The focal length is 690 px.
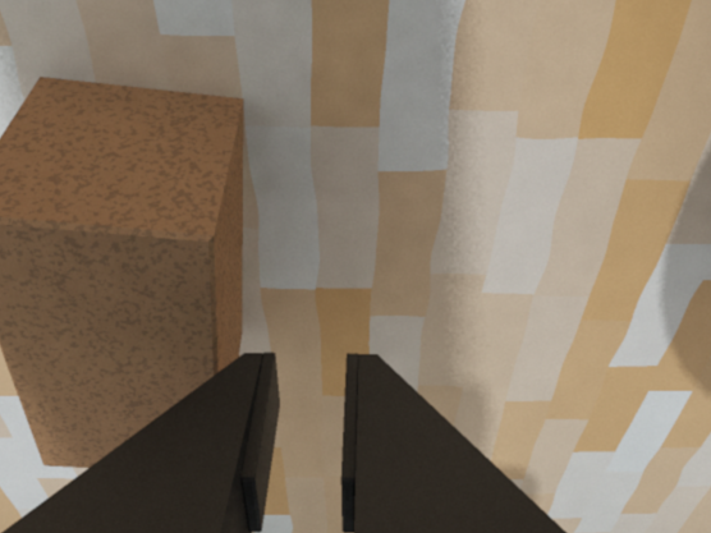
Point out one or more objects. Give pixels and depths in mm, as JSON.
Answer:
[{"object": "box", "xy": [110, 256], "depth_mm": 114}]

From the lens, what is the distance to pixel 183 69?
14.0cm

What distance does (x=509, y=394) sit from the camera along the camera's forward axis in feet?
0.705

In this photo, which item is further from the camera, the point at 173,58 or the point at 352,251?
the point at 352,251

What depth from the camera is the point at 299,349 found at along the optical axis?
19.9cm

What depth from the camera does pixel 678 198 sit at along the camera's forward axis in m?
0.162

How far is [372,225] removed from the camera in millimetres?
168

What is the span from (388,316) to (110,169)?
0.091m

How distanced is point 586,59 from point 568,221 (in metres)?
0.042

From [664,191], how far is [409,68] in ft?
0.225

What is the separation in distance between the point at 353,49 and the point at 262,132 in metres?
0.027

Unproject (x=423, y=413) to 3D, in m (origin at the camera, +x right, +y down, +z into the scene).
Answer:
(0.011, 0.024, 0.112)

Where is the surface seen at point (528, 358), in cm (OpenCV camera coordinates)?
(5.1, 2.7, 20.3)

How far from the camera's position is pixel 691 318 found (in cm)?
19.1

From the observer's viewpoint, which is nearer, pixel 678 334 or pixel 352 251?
pixel 352 251

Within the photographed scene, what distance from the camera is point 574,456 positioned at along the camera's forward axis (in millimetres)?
241

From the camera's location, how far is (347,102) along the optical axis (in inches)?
5.70
